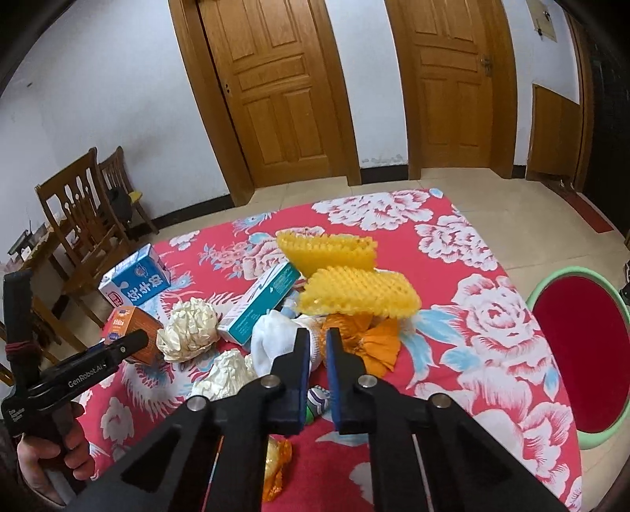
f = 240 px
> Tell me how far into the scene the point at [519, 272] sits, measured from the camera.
approx. 81.1 cm
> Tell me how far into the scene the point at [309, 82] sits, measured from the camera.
approx. 129.7 cm
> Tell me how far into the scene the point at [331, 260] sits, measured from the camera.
approx. 18.9 cm
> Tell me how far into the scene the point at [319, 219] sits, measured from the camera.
approx. 35.3 cm
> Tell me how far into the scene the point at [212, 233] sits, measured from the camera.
approx. 40.1 cm
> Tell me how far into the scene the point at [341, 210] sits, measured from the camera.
approx. 35.8 cm
